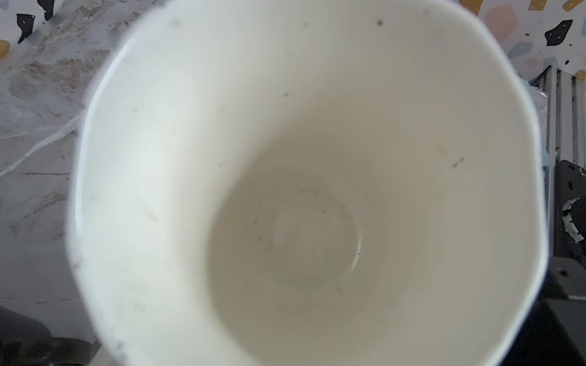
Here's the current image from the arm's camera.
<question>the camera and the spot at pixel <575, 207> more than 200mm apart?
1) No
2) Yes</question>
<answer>2) Yes</answer>
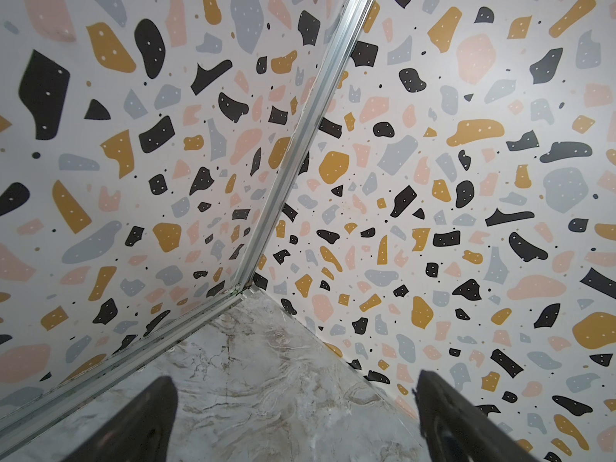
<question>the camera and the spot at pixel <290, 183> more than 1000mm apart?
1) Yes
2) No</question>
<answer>2) No</answer>
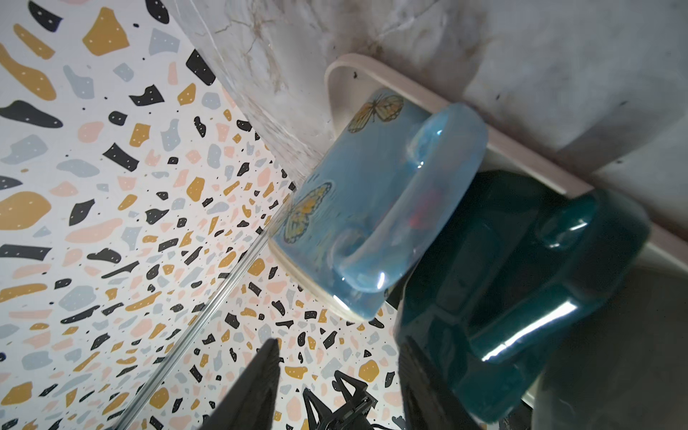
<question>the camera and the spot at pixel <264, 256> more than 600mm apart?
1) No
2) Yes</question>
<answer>2) Yes</answer>
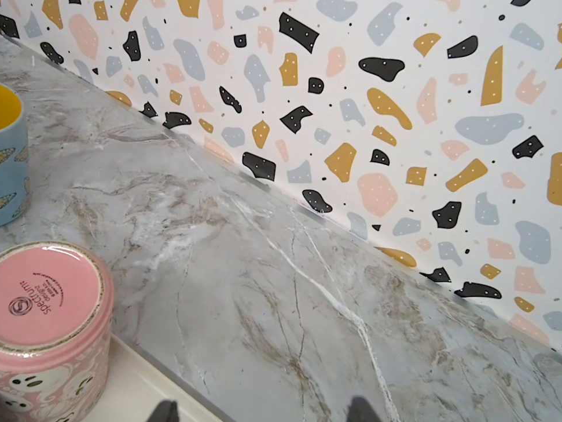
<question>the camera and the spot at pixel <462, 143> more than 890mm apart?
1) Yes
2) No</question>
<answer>2) No</answer>
